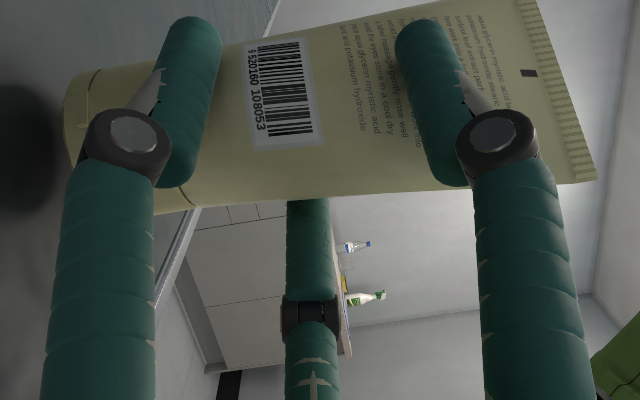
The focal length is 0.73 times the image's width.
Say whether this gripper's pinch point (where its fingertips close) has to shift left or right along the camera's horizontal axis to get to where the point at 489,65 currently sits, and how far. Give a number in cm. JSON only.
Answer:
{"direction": "right", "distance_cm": 5.1}

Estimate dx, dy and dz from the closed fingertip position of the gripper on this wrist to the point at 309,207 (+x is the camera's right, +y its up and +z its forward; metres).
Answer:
(0.000, -0.025, 0.015)

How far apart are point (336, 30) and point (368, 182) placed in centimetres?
4.5

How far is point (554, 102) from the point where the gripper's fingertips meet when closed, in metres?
0.070

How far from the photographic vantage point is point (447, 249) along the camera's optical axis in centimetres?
304.7

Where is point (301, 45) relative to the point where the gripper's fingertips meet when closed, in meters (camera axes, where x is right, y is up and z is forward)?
(-0.002, 0.020, 0.000)

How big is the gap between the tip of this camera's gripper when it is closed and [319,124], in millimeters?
8

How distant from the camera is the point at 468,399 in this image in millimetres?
2703

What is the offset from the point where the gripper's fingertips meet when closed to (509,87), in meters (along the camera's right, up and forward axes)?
(0.057, 0.010, 0.005)

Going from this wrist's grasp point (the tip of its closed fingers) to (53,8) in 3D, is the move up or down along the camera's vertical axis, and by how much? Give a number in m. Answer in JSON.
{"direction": "up", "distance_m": 0.041}

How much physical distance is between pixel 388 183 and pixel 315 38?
45 mm

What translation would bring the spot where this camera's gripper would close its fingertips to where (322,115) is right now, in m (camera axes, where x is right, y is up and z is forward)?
(0.004, -0.001, -0.007)

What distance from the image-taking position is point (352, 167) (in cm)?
12.4

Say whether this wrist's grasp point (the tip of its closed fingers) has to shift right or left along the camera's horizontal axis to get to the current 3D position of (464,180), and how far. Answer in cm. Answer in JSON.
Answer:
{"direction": "right", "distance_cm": 3.2}

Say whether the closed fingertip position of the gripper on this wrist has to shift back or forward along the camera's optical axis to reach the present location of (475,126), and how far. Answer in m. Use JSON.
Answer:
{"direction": "back", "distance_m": 0.042}

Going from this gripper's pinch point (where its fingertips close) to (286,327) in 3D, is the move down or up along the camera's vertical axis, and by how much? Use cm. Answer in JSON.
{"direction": "down", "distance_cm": 5.7}

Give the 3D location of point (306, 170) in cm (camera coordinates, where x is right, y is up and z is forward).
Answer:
(-0.4, 0.8, 12.4)

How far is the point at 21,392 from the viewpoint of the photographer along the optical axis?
0.114m

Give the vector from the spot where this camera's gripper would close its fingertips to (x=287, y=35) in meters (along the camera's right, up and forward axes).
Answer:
(-0.006, 0.025, 0.006)

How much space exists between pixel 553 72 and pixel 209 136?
0.328 feet
